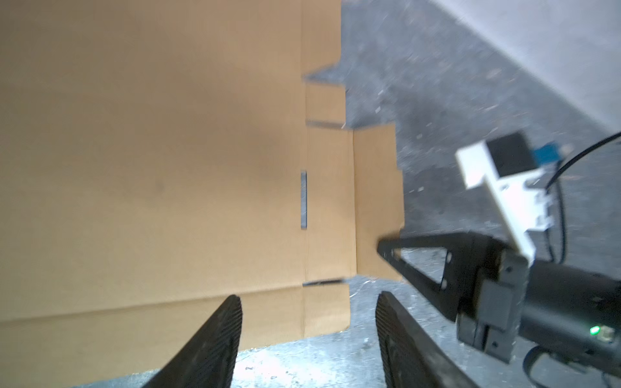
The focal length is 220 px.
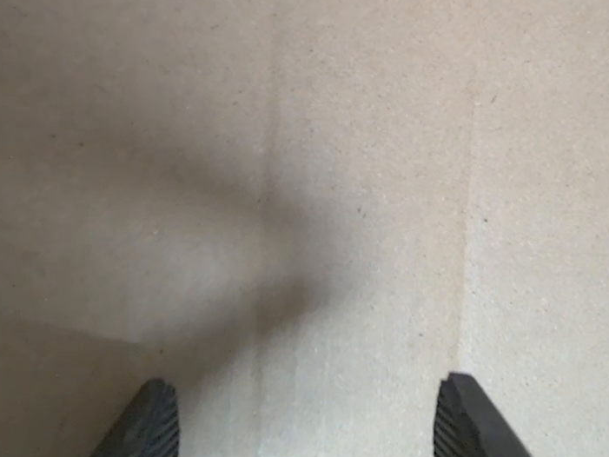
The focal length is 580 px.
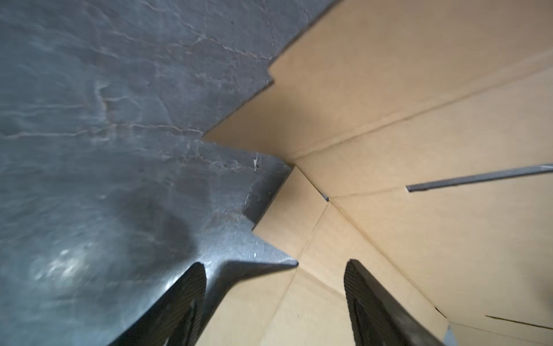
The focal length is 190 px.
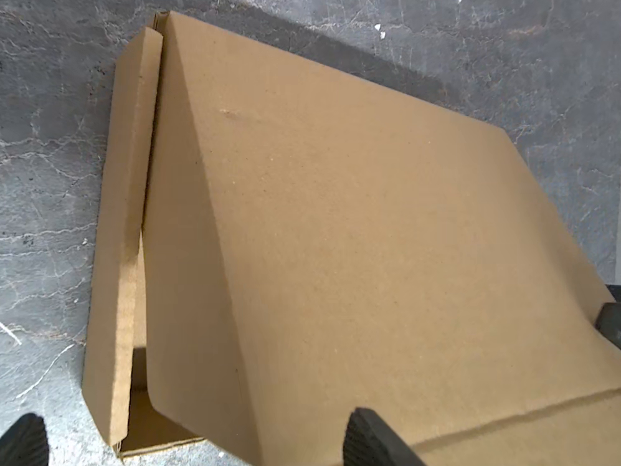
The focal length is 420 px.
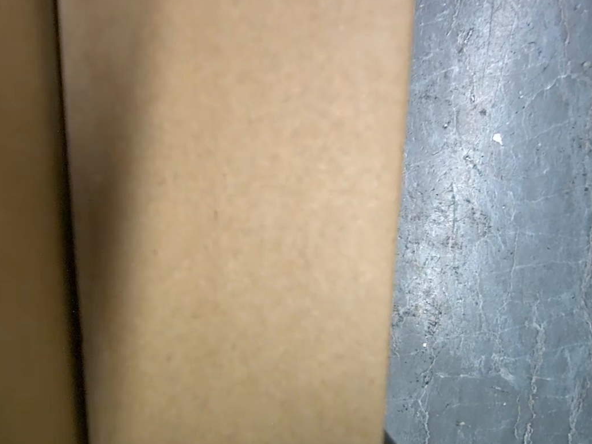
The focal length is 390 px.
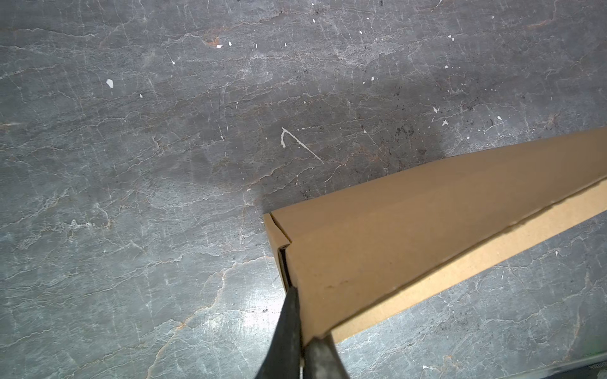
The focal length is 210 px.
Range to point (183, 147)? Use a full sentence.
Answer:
From the viewpoint of this photo, point (183, 147) is 0.252 m away.
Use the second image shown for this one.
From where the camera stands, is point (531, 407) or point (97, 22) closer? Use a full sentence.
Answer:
Of the two, point (531, 407) and point (97, 22), the one nearest the camera is point (97, 22).
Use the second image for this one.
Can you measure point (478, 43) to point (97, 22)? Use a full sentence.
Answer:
In the real scene, point (478, 43) and point (97, 22) are separated by 0.078 m, point to point.
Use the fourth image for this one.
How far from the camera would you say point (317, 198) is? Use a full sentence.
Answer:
The distance from the camera to point (317, 198) is 0.163 m.
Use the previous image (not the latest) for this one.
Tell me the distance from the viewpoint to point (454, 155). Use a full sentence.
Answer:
The estimated depth of point (454, 155) from the camera is 0.223 m.
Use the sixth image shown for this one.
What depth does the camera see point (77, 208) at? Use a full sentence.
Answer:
The range from the camera to point (77, 208) is 0.225 m.
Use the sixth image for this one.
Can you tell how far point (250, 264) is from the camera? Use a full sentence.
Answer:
The scene depth at point (250, 264) is 0.253 m.
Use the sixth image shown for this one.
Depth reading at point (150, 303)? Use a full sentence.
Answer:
From the look of it, point (150, 303) is 0.229 m from the camera.
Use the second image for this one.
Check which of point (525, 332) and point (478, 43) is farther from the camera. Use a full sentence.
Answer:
Checking point (525, 332) against point (478, 43), the farther from the camera turns out to be point (525, 332).
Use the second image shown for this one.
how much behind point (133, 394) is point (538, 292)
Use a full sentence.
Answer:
The extra depth of point (538, 292) over point (133, 394) is 0.044 m.
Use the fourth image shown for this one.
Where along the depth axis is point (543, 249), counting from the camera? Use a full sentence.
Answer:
The depth of point (543, 249) is 0.276 m.
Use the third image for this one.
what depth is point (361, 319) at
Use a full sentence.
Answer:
Measured from the camera, point (361, 319) is 0.073 m away.
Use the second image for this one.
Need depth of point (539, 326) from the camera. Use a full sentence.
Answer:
From the look of it, point (539, 326) is 0.148 m from the camera.
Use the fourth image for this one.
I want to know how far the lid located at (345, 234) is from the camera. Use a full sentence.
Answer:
The distance from the camera to the lid located at (345, 234) is 0.164 m.
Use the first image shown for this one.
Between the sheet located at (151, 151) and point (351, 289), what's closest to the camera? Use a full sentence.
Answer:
Of the two, the sheet located at (151, 151) and point (351, 289), the one nearest the camera is the sheet located at (151, 151).
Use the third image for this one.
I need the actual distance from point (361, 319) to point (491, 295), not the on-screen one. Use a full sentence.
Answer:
The distance of point (361, 319) from point (491, 295) is about 0.211 m.
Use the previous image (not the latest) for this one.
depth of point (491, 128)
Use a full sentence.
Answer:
Point (491, 128) is at a depth of 0.222 m.
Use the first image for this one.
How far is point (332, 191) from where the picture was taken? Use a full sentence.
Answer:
Seen from the camera, point (332, 191) lies at a depth of 0.244 m.
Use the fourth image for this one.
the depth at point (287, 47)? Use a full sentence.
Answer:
From the look of it, point (287, 47) is 0.269 m from the camera.
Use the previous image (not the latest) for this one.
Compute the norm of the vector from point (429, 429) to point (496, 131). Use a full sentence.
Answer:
In the real scene, point (429, 429) and point (496, 131) are separated by 0.168 m, point to point.
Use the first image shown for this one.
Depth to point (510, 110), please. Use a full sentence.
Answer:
The distance from the camera to point (510, 110) comes out to 0.386 m.
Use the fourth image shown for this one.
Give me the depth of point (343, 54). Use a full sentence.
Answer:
Seen from the camera, point (343, 54) lies at a depth of 0.304 m.
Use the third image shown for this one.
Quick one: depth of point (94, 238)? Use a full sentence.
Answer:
Point (94, 238) appears at a camera distance of 0.083 m.
